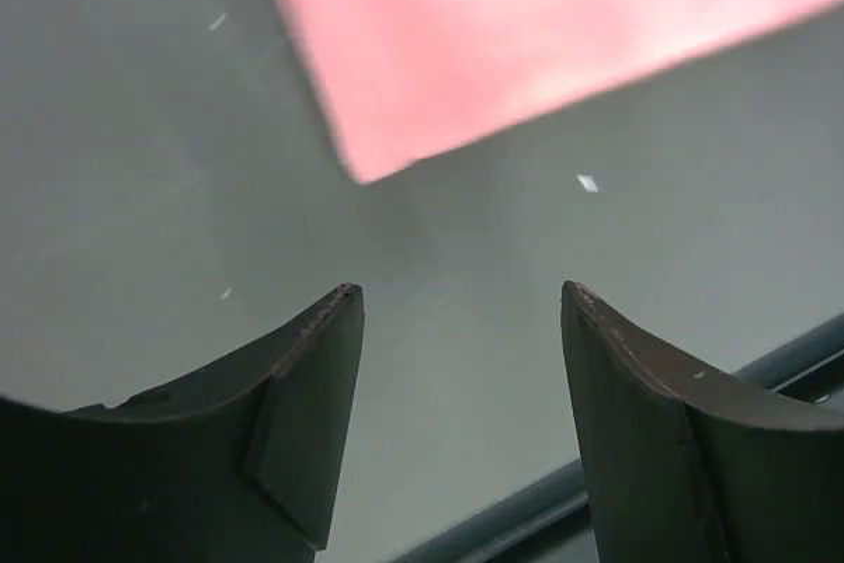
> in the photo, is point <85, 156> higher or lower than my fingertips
Higher
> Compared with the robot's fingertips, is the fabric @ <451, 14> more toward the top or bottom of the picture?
Top
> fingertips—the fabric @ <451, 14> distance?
Approximately 9 cm
